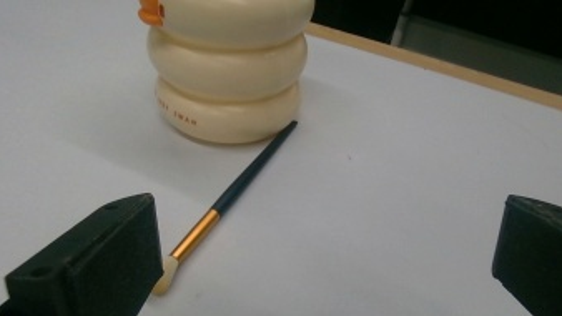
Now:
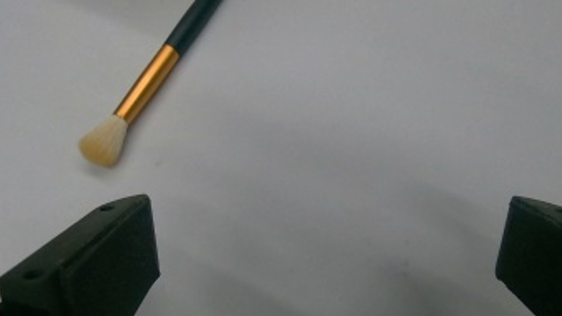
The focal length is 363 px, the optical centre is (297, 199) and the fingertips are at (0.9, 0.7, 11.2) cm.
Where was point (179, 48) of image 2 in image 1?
[221, 211]
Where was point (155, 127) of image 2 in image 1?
[198, 268]
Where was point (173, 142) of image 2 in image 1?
[211, 279]
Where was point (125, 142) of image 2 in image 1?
[175, 276]
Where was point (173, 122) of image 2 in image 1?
[212, 264]
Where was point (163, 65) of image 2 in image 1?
[208, 223]
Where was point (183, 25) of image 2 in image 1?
[226, 195]
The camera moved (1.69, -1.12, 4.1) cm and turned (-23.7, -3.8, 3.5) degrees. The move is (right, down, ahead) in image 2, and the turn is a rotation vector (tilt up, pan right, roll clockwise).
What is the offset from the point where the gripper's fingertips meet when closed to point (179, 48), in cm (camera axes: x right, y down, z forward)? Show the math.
Same point in image 1: (221, 211)
Lens distortion: small
With the camera's turn undone = (221, 211) rotated by (23.7, 3.8, -3.5) degrees = (238, 59)
Disparity in x = 238 - 179 = 59 px
Pixels from centre = 238 - 297 = -59 px
Depth = (focal length * move right - pixels from centre * move ahead) / disparity = (363 * 1.69 - (-59) * 4.1) / 59 = (613.47 - (-241.9)) / 59 = 855.37 / 59 = 14.5 cm
Right of the camera = (x - centre x) * depth / focal length = (179 - 297) * 14.5 / 363 = -4.7 cm
Down from the camera = (y - centre y) * depth / focal length = (48 - 199) * 14.5 / 363 = -6.0 cm
From the fingertips = (right, down, depth) - fingertips = (-4.7, -6.0, 14.5) - (0.9, 0.7, 11.2) = (-5.6, -6.7, 3.3) cm
Between the fingers? no
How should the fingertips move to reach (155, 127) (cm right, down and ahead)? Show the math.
Same point in image 1: (198, 268)
Lens distortion: small
With the camera's turn undone = (198, 268) rotated by (23.7, 3.8, -3.5) degrees = (223, 121)
Disparity in x = 223 - 155 = 68 px
Pixels from centre = 223 - 297 = -74 px
Depth = (focal length * move right - pixels from centre * move ahead) / disparity = (363 * 1.69 - (-74) * 4.1) / 68 = (613.47 - (-303.4)) / 68 = 916.87 / 68 = 13.5 cm
Right of the camera = (x - centre x) * depth / focal length = (155 - 297) * 13.5 / 363 = -5.3 cm
Down from the camera = (y - centre y) * depth / focal length = (127 - 199) * 13.5 / 363 = -2.7 cm
From the fingertips = (right, down, depth) - fingertips = (-5.3, -2.7, 13.5) - (0.9, 0.7, 11.2) = (-6.2, -3.4, 2.3) cm
Between the fingers? no
